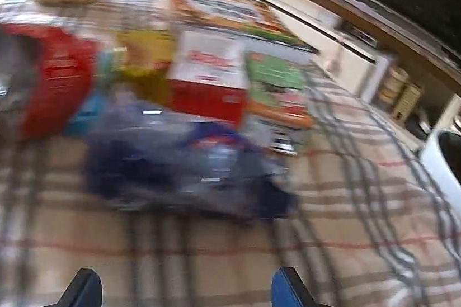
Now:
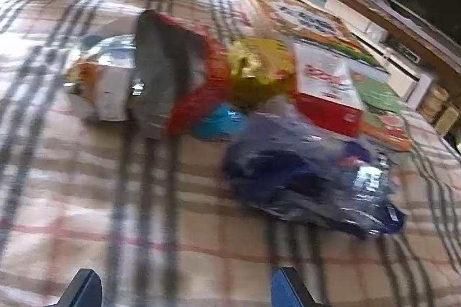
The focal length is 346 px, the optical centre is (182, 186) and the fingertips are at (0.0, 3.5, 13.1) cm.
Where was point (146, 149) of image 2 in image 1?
[15, 153]
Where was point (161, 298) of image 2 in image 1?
[14, 292]
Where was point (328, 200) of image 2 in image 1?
[175, 187]
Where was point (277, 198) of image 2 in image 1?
[120, 189]
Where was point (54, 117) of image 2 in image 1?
out of view
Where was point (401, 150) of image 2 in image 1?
[301, 128]
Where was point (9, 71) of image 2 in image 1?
out of view
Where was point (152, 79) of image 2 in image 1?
[8, 86]
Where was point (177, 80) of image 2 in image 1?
[29, 84]
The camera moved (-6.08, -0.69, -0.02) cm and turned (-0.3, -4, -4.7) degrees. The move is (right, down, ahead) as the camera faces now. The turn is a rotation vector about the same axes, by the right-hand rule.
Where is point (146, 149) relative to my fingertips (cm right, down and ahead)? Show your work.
In image 1: (15, 153)
Lens distortion: too large to triangulate
Depth by eye ≈ 19.0 cm
Right of the camera = (x - centre x) · depth / focal length = (146 - 182) · 19.0 / 346 = -2.0 cm
Down from the camera = (y - centre y) · depth / focal length = (149 - 186) · 19.0 / 346 = -2.0 cm
Offset = (right, down, depth) - fingertips = (-2.0, -2.0, 19.0) - (0.0, 3.5, 13.1) = (-2.0, -5.5, 5.9) cm
Would the fingertips close on that exact spot? no
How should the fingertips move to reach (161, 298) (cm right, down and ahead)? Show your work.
In image 1: (14, 292)
Lens distortion: too large to triangulate
Depth by eye ≈ 14.1 cm
Right of the camera ≈ -0.9 cm
Down from the camera ≈ 4.8 cm
Offset = (right, down, depth) - fingertips = (-0.9, 4.8, 14.1) - (0.0, 3.5, 13.1) = (-0.9, 1.3, 1.0) cm
Would the fingertips close on that exact spot? maybe
